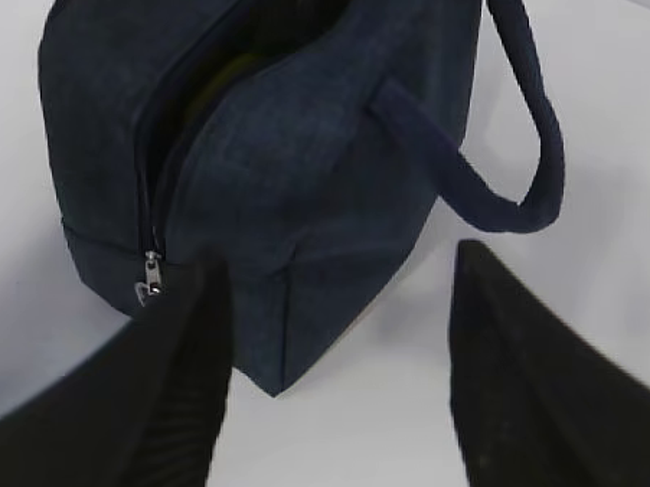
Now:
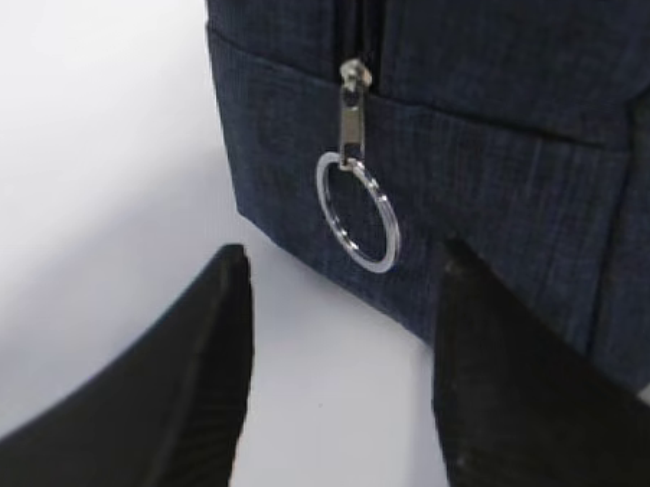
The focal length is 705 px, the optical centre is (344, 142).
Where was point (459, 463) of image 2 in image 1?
on the gripper
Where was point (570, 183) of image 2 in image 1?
[262, 295]
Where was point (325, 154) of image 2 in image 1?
[138, 282]
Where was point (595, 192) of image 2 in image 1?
[274, 297]
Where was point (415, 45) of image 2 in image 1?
[182, 251]
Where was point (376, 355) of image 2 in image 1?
hidden
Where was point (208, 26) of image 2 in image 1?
[64, 223]
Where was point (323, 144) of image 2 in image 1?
[136, 278]
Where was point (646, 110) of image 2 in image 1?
[289, 267]
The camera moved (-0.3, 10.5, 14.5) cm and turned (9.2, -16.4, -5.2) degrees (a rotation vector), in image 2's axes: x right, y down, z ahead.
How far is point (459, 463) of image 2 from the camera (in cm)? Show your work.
Match in image 1: it moves with the camera, so can't triangulate
Depth by eye ≈ 10.0 cm
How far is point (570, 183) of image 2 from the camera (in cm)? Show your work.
Match in image 1: (262, 295)
Lens distortion: small
With the camera's turn undone = (262, 295) rotated by (-9.2, 16.4, 5.2) degrees = (447, 421)
Disparity in y = 421 - 183 = 238 px
Pixels from centre = 421 - 142 = 279 px
Depth = (focal length · move down - pixels from centre · move ahead) / disparity = (705 · 10.5 - 279 · 14.5) / 238 = (7402.5 - 4045.5) / 238 = 3357 / 238 = 14.1 cm
